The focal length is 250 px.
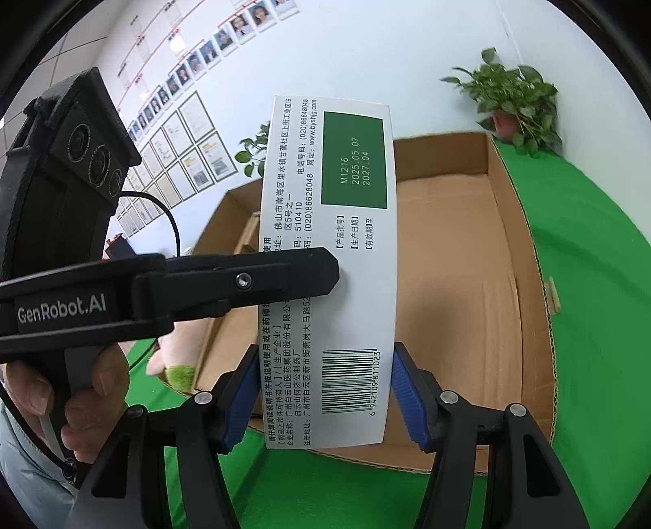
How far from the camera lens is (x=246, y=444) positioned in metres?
0.241

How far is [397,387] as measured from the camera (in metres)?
0.100

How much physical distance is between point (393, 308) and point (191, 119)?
1854 mm

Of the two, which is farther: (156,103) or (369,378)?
(156,103)

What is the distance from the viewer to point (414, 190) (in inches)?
12.88

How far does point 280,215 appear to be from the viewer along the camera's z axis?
10.4 cm

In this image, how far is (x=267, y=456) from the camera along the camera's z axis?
0.223 meters

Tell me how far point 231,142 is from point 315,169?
5.150 feet

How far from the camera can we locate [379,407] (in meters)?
0.110

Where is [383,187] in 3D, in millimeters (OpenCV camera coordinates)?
(28, -45, 109)

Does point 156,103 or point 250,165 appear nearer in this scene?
point 250,165

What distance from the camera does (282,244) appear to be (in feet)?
0.342

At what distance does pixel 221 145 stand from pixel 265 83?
539 millimetres

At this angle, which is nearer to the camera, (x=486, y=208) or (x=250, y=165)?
(x=486, y=208)

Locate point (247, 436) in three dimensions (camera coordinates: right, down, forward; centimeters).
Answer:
(-9.4, 18.7, 24.9)

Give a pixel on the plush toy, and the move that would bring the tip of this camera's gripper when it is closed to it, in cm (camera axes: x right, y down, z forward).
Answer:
(175, 358), offset (-18.4, 5.7, 12.4)

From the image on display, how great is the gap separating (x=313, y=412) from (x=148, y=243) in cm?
337.1

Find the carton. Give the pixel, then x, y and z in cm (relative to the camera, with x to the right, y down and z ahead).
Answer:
(467,285), at (15.0, 0.4, 23.2)

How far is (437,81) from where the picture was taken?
0.723 meters
